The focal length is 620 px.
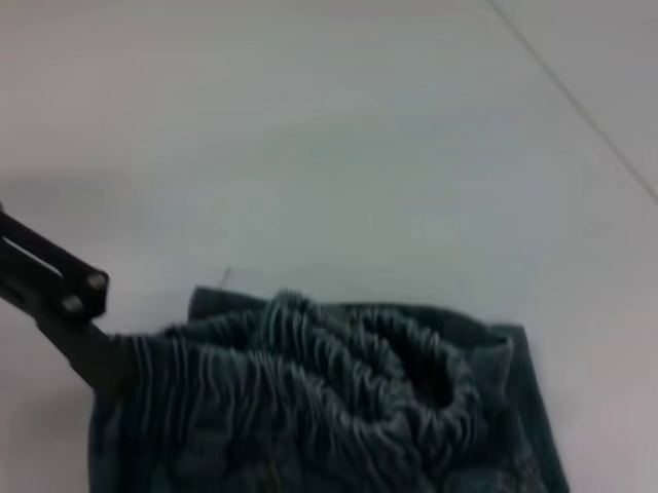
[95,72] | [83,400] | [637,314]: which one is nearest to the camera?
[83,400]

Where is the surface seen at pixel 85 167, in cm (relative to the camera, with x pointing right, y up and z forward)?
(-15.2, 4.9, 38.3)

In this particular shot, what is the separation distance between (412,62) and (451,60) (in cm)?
3.2

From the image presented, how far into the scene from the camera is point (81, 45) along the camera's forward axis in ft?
1.466

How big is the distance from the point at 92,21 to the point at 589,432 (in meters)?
0.430

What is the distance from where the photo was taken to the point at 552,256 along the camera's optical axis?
1.252 feet

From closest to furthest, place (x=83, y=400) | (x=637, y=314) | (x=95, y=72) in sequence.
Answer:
(x=83, y=400) < (x=637, y=314) < (x=95, y=72)

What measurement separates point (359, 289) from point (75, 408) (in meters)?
0.156

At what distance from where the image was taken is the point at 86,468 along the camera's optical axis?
0.282 m

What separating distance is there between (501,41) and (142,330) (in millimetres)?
361

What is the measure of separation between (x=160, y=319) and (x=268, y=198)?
10.2 cm

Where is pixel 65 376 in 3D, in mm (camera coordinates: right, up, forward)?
(-132, -62, 306)

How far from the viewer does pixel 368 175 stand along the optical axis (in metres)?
0.405

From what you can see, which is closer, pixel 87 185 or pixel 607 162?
pixel 87 185

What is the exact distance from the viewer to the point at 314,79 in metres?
0.454

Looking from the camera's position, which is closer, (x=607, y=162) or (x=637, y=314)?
(x=637, y=314)

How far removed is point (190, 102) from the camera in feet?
1.400

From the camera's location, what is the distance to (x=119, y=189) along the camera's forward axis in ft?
1.234

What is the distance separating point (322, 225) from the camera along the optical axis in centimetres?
37.7

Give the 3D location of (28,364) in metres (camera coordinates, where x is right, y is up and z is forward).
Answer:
(-0.150, -0.056, 0.308)

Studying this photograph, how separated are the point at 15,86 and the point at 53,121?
43 millimetres

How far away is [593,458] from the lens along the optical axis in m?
0.310

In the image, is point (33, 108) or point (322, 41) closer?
point (33, 108)
